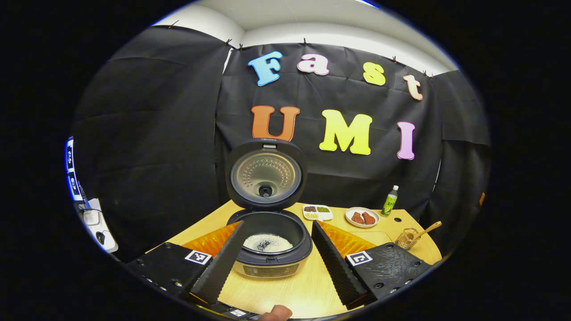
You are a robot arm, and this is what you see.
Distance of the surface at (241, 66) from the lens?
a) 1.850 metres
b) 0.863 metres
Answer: b)
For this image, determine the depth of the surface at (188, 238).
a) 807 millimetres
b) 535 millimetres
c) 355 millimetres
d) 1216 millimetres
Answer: c)
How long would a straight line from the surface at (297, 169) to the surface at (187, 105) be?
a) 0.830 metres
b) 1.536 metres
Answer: a)
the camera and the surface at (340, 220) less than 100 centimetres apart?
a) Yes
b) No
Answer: a)
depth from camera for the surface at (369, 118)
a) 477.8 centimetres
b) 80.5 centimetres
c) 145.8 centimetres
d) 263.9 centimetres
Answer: b)
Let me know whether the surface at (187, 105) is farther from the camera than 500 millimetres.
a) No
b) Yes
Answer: b)
